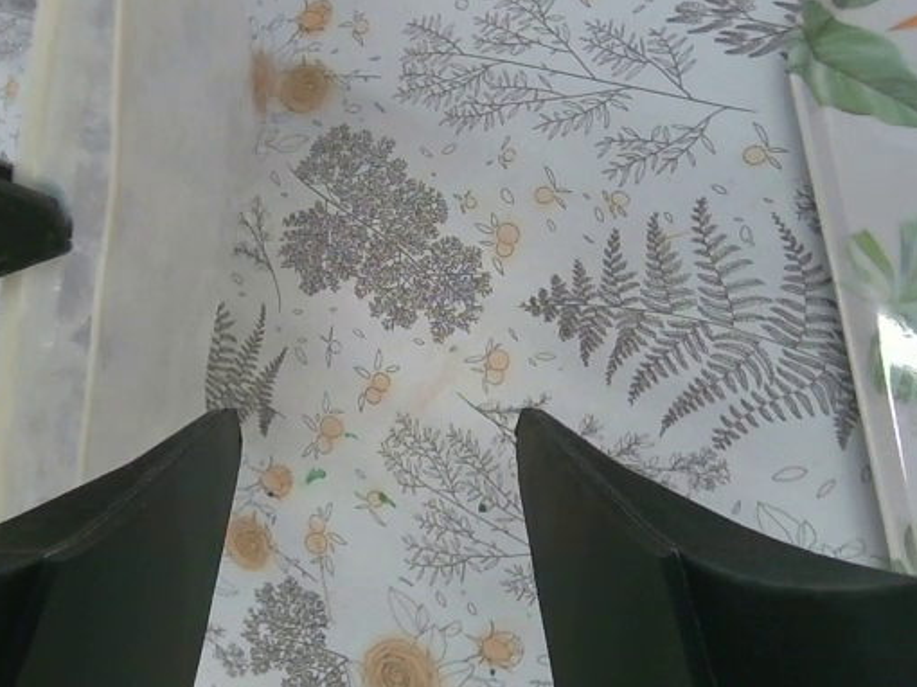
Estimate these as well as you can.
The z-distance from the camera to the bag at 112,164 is 6 in.
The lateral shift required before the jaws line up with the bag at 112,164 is 2 in to the left.
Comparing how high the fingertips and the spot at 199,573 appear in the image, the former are higher.
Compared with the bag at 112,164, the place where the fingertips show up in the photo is lower.
